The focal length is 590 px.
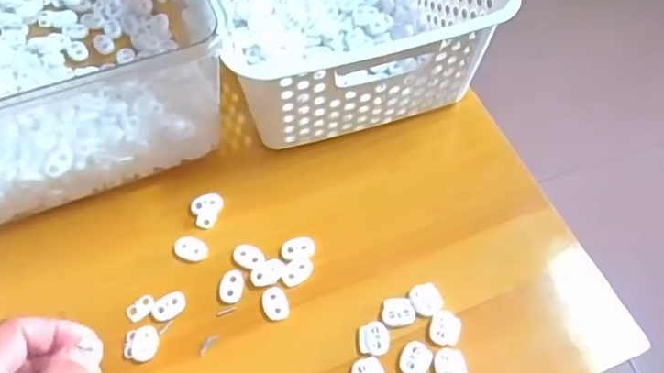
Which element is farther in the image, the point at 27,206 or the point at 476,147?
the point at 476,147

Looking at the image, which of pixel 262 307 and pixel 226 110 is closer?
pixel 262 307

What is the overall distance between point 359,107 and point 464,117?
11.3 cm

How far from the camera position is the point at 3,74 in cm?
49.5

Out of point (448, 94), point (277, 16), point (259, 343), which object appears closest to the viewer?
point (259, 343)

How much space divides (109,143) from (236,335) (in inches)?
6.36

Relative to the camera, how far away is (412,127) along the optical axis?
0.480 metres

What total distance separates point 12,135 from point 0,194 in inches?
2.64

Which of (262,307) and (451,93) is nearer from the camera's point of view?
(262,307)

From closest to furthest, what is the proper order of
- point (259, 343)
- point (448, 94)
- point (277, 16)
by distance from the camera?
point (259, 343), point (448, 94), point (277, 16)

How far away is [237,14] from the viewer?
515mm

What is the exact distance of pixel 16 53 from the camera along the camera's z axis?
509 mm

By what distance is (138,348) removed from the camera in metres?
0.390

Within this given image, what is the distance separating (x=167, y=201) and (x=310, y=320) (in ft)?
0.459

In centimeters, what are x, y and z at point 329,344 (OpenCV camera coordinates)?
(-0.1, 10.6, 39.5)

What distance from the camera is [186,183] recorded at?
1.498 feet

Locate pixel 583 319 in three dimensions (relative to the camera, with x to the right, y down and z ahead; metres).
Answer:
(0.181, 0.096, 0.419)

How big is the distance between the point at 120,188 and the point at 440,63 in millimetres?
251

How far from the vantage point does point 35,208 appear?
0.422 metres

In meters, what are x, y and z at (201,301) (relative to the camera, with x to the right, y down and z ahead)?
(-0.090, 0.080, 0.410)

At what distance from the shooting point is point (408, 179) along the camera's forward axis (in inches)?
19.22

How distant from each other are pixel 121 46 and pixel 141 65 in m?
0.201

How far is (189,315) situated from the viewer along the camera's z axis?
404 millimetres
